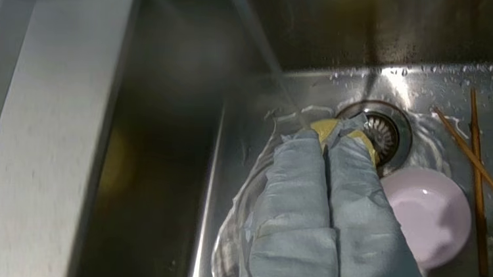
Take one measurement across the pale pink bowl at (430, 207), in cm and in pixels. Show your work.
Actual size ~ 11.7 cm
Opposite edges: (413, 168), (453, 257)
Apparent size = sqrt((453 - 413)**2 + (257 - 168)**2) = 98 px
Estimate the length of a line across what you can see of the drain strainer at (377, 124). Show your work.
Actual size ~ 10.4 cm
Opposite edges: (361, 102), (404, 161)
Apparent size = sqrt((404 - 361)**2 + (161 - 102)**2) = 73 px
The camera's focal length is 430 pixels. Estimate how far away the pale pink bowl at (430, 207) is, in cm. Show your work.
Distance = focal length * actual size / apparent size = 430 * 11.7 / 98 = 51.3 cm
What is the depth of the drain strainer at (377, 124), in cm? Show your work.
Distance = focal length * actual size / apparent size = 430 * 10.4 / 73 = 61.3 cm
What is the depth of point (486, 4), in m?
0.46
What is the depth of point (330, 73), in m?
0.62
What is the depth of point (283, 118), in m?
0.63
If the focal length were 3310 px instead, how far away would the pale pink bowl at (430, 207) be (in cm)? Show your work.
Distance = focal length * actual size / apparent size = 3310 * 11.7 / 98 = 395.2 cm
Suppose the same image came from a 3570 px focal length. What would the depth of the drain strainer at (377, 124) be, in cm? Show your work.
Distance = focal length * actual size / apparent size = 3570 * 10.4 / 73 = 508.6 cm
